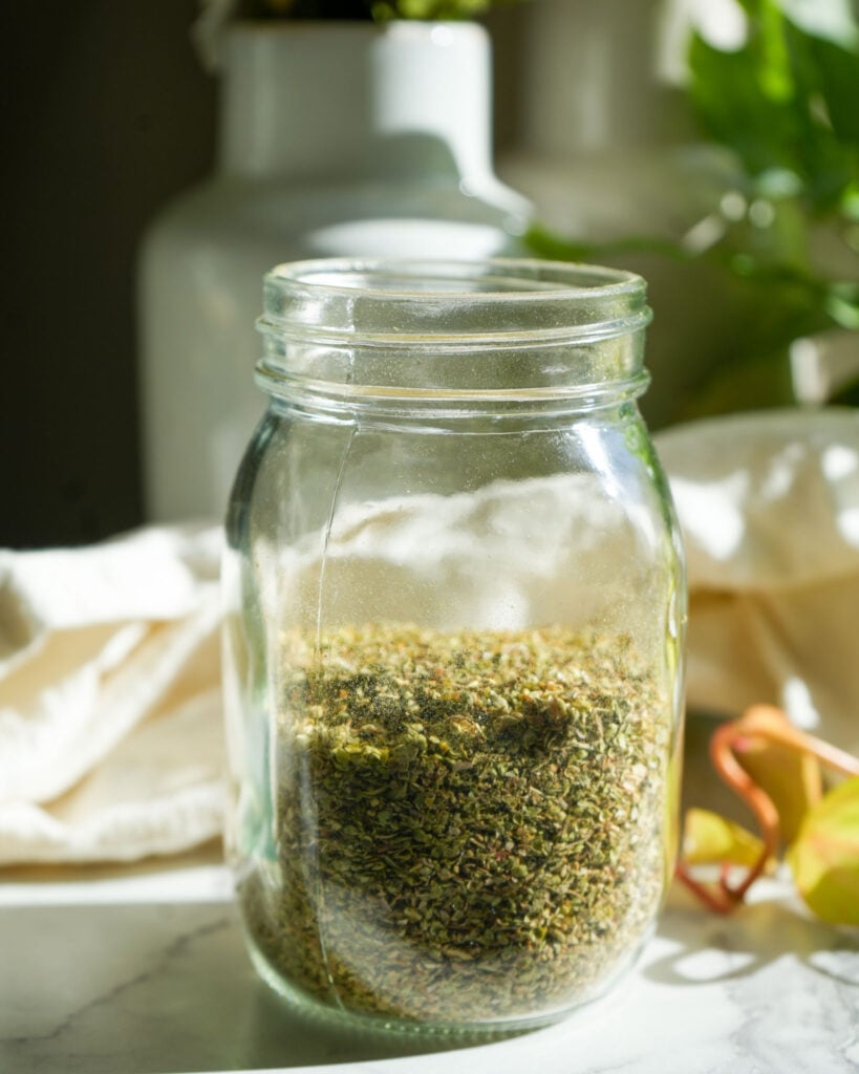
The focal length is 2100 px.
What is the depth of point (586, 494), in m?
0.378
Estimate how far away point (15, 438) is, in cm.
66.8
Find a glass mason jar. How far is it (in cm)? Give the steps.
Location: (450, 641)
Endpoints: (450, 1028), (455, 265)
Apparent size = √((455 − 450)² + (1028 − 265)²) = 763 px
Actual size ≈ 13.5 cm
Distance = focal length × actual size / apparent size = 2100 × 13.5 / 763 = 37.2 cm
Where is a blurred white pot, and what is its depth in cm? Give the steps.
Location: (306, 197)
Endpoints: (147, 511), (444, 26)
Apparent size = √((444 − 147)² + (511 − 26)²) = 569 px
Actual size ≈ 15.1 cm
Distance = focal length × actual size / apparent size = 2100 × 15.1 / 569 = 55.7 cm
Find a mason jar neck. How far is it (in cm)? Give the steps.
Location: (453, 331)
Endpoints: (260, 328), (643, 336)
Apparent size = √((643 − 260)² + (336 − 328)²) = 383 px
Actual size ≈ 6.8 cm
Distance = focal length × actual size / apparent size = 2100 × 6.8 / 383 = 37.3 cm
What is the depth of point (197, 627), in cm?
47.4
